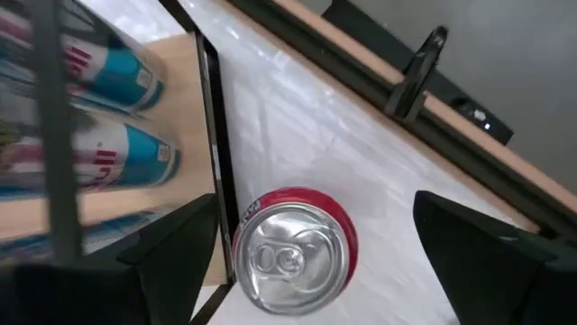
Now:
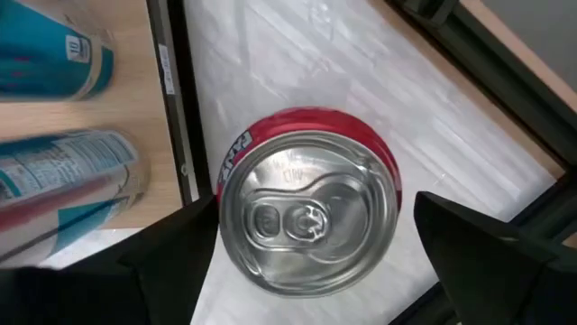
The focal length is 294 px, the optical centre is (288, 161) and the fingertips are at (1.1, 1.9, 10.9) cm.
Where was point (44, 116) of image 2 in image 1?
[129, 199]
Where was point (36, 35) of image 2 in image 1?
[145, 148]
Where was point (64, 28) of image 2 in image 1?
[157, 140]
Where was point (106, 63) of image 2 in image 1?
[176, 159]
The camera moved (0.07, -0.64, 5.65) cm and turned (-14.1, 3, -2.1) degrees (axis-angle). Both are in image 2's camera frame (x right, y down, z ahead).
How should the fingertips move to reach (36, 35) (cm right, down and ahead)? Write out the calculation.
In image 1: (145, 148)
Lens distortion: small
Without the rotation = (145, 148) rotated by (14.1, -3, 2.1) degrees = (120, 66)
Disparity in x = 120 - 36 = 84 px
Pixels from centre = 120 - 288 = -168 px
Depth = (focal length · move right - pixels from centre · move ahead) / disparity = (294 · 0.07 - (-168) · 5.65) / 84 = (20.58 - (-949.2)) / 84 = 969.78 / 84 = 11.5 cm
Right of the camera ≈ -10.0 cm
Down from the camera ≈ -5.0 cm
Offset = (right, down, depth) - fingertips = (-10.0, -5.0, 11.5) - (1.1, 1.9, 10.9) = (-11.1, -6.9, 0.6) cm
Would closing now pinch that exact spot? no
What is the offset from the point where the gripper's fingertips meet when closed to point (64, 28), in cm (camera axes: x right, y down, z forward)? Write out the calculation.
In image 1: (157, 140)
Lens distortion: small
Without the rotation = (157, 140) rotated by (14.1, -3, 2.1) degrees = (133, 57)
Disparity in x = 133 - 64 = 69 px
Pixels from centre = 133 - 288 = -155 px
Depth = (focal length · move right - pixels from centre · move ahead) / disparity = (294 · 0.07 - (-155) · 5.65) / 69 = (20.58 - (-875.75)) / 69 = 896.33 / 69 = 13.0 cm
Right of the camera ≈ -10.0 cm
Down from the camera ≈ -6.0 cm
Offset = (right, down, depth) - fingertips = (-10.0, -6.0, 13.0) - (1.1, 1.9, 10.9) = (-11.1, -7.9, 2.1) cm
Would closing now pinch that exact spot? no
